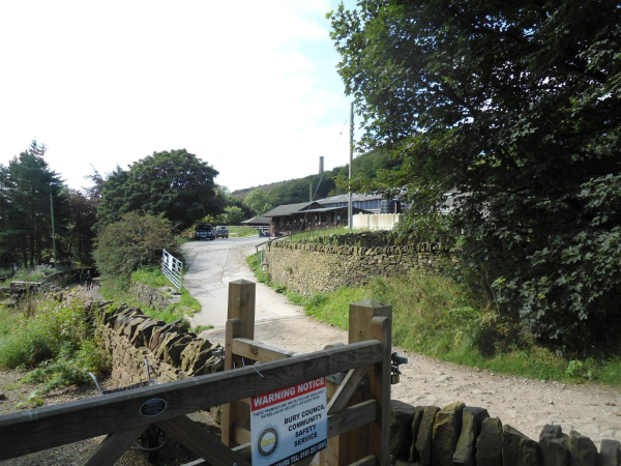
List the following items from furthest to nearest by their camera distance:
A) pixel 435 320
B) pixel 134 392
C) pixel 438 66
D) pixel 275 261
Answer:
pixel 275 261
pixel 435 320
pixel 438 66
pixel 134 392

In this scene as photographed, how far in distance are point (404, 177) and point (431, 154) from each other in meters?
1.30

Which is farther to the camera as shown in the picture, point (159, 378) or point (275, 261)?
point (275, 261)

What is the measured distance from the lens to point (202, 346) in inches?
208

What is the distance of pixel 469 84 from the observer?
23.8 feet

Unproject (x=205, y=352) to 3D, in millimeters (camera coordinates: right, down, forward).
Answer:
(-1316, 1497, 5035)

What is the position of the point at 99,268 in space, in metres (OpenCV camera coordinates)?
(-12.37, 2.10, 23.61)

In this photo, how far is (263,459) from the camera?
1.94 meters

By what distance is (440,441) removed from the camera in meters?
3.19

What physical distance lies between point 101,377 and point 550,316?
8.12 meters

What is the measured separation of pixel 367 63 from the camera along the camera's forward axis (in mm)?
7844

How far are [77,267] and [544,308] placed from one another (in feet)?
146

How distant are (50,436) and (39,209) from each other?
49.6m

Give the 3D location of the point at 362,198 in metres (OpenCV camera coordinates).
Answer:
(5.84, -3.88, 44.94)

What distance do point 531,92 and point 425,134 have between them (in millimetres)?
1775

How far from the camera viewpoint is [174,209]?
39531 mm

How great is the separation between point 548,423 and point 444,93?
5.47 metres

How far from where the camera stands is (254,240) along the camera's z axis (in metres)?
39.4

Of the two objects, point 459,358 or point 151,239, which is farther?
point 151,239

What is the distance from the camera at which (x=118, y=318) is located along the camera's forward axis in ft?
28.1

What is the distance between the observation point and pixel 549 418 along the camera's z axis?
487 cm

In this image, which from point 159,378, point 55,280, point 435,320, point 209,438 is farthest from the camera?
point 55,280

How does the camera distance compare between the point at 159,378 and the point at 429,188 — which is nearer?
the point at 159,378
